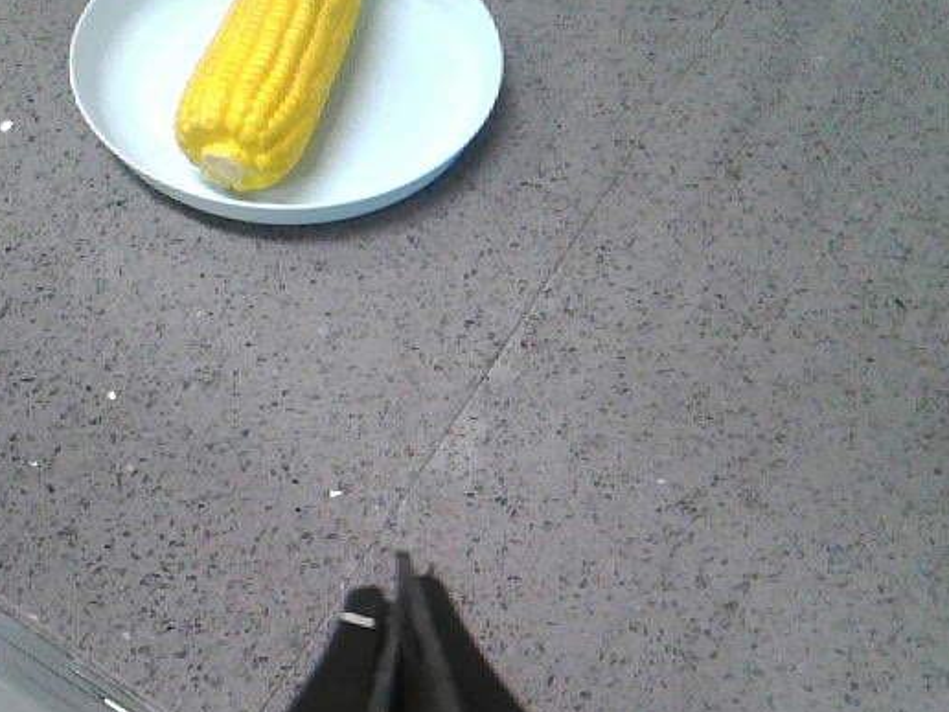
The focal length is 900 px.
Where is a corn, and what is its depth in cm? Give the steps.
Position in the image: (269, 78)
Edges: (210, 44), (326, 103)
Size in pixels = sqrt((326 - 210)^2 + (103 - 44)^2) = 130 px
Real size: about 4.9 cm
Distance = focal length * real size / size in pixels = 900 * 4.9 / 130 = 33.9 cm
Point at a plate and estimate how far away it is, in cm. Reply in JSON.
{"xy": [427, 78], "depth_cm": 41.1}
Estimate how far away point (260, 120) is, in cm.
33.7
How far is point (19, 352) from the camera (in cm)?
32.8
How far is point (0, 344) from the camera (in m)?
0.329
